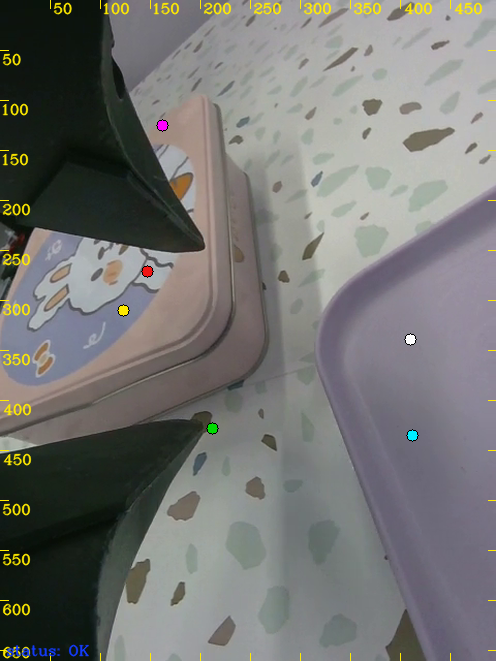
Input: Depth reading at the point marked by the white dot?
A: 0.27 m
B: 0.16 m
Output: B
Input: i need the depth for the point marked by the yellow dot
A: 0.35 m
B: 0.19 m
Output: B
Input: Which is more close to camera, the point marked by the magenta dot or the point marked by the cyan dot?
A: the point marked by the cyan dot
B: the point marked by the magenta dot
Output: A
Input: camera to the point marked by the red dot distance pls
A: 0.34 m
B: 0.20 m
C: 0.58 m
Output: B
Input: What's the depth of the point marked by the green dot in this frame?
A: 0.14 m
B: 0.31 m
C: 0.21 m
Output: C
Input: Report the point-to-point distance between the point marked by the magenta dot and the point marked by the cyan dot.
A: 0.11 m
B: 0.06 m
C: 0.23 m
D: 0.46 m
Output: C
